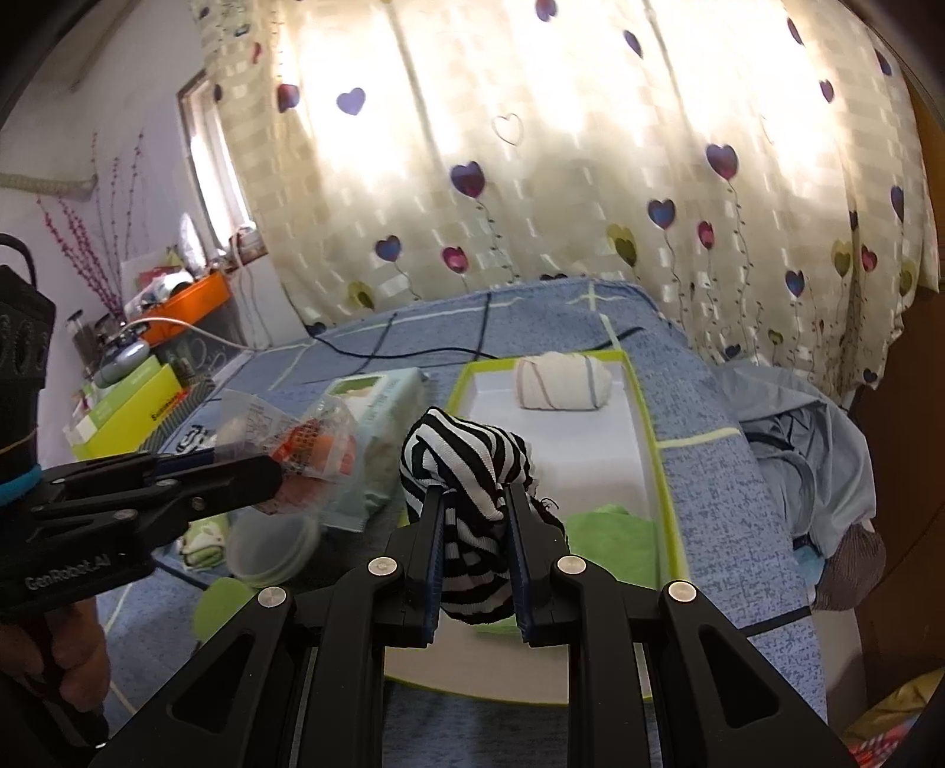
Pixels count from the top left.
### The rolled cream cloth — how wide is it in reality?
0.048 m

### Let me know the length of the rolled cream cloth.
0.081 m

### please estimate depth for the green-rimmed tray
0.243 m

